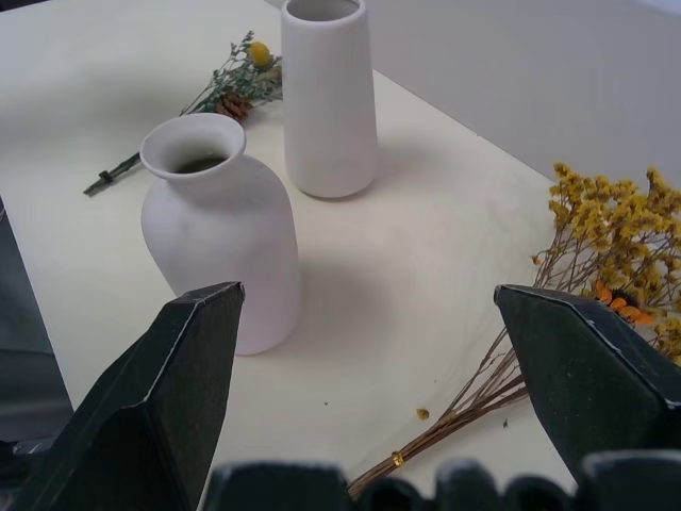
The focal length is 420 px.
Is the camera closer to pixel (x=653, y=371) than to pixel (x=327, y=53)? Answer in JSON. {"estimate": true}
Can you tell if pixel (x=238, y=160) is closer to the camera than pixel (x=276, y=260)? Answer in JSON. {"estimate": true}
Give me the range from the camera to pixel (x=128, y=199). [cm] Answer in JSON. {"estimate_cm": 37}
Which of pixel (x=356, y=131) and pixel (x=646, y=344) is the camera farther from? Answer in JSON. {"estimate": "pixel (x=356, y=131)"}
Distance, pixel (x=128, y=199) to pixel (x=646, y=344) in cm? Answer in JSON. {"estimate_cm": 38}
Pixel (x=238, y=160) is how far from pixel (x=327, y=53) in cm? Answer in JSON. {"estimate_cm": 12}
